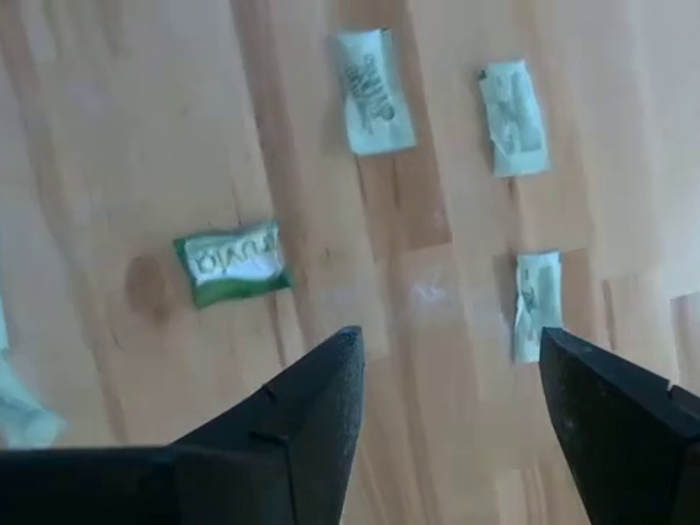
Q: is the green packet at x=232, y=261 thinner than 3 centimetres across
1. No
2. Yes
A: 1
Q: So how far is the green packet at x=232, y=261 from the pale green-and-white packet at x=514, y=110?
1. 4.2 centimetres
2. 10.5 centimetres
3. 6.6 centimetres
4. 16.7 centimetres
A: 4
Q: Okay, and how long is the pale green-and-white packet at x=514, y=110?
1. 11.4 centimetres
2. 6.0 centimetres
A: 2
